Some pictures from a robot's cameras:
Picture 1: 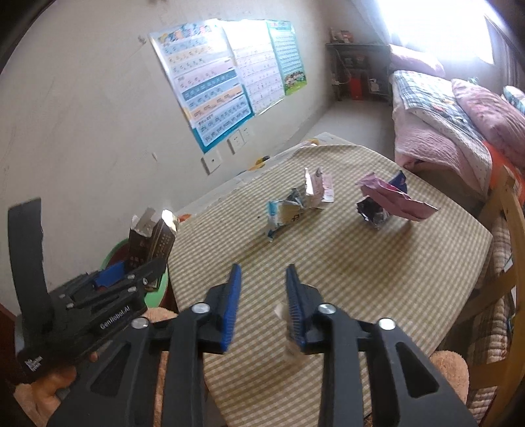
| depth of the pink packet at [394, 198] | 0.251 m. |
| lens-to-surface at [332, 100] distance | 1.844 m. |
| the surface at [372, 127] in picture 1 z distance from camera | 1.372 m. |
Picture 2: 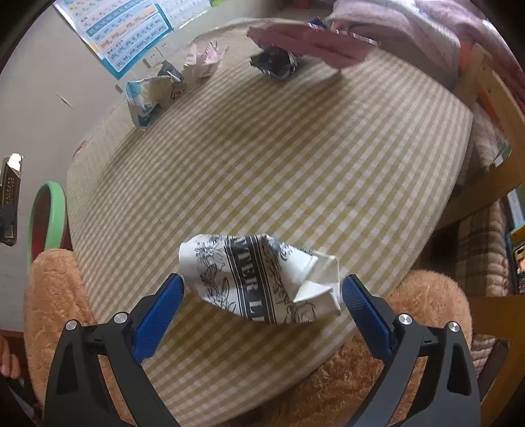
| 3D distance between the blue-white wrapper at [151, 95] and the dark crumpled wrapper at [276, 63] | 0.152 m. |
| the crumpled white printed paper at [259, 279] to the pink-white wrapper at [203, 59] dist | 0.267 m. |
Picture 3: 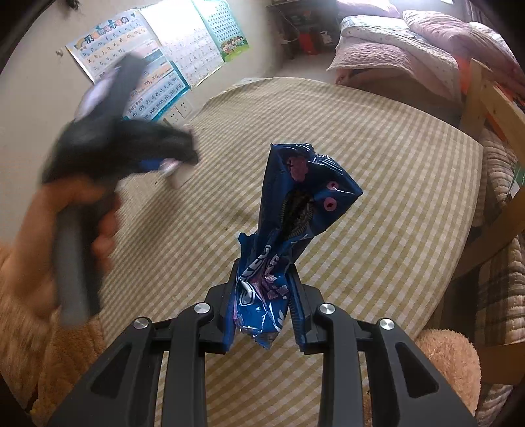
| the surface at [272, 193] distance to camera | 0.105 m. |
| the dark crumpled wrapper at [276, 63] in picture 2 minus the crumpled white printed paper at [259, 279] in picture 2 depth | 0.072 m. |
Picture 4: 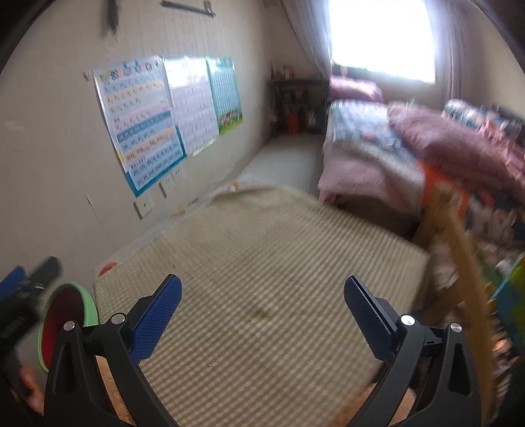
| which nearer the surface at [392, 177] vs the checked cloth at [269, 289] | The checked cloth at [269, 289]. |
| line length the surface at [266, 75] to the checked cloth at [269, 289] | 2.369 m. |
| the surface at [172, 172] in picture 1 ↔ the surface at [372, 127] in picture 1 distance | 1.546 m. |
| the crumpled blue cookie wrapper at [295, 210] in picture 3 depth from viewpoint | 0.104 m. |
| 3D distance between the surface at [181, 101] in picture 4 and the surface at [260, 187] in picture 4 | 0.766 m. |
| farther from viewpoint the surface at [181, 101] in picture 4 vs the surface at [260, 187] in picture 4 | The surface at [181, 101] in picture 4. |
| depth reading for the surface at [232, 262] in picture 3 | 0.172 m. |
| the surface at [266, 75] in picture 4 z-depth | 1.869 m. |
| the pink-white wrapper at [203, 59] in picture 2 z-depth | 0.190 m. |
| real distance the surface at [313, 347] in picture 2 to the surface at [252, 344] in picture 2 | 0.042 m. |
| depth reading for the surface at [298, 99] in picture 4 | 2.138 m. |
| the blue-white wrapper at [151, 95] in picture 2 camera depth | 0.181 m. |
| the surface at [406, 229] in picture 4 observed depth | 0.434 m. |
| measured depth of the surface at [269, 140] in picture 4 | 2.183 m. |
